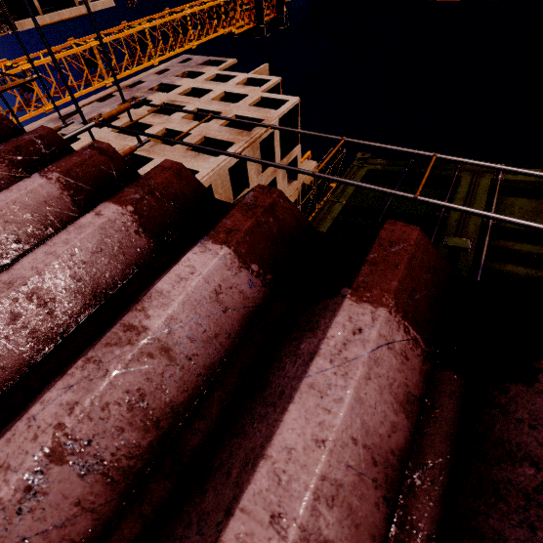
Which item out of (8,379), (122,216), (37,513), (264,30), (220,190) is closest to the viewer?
(37,513)

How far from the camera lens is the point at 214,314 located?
91 cm

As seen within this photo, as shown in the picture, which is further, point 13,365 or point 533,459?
point 13,365

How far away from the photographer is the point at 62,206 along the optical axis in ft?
4.48

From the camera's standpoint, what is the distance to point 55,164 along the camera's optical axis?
1443 mm

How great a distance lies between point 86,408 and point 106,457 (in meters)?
0.12

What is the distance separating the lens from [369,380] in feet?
2.35

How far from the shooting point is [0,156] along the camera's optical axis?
1568 millimetres

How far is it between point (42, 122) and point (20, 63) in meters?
10.4

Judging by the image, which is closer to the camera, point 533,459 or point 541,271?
point 533,459

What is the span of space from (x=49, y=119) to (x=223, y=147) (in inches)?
676

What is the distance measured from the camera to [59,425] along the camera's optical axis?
0.67m

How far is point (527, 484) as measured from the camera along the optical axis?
1.99 ft

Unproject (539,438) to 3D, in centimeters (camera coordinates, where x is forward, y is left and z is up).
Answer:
(65, -53, -33)

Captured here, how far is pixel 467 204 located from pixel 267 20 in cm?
4516

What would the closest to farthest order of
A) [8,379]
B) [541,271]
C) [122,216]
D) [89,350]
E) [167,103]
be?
[89,350] < [8,379] < [122,216] < [541,271] < [167,103]

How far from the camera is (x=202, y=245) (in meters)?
1.01

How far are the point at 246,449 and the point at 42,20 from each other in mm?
41714

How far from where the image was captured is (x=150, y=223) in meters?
1.22

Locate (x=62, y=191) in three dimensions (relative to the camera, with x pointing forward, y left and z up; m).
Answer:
(1.38, 0.95, 0.36)

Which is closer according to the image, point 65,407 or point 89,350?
point 65,407

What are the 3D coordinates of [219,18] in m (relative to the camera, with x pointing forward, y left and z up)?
(30.20, 5.21, 25.13)

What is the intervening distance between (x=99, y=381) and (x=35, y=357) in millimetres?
368
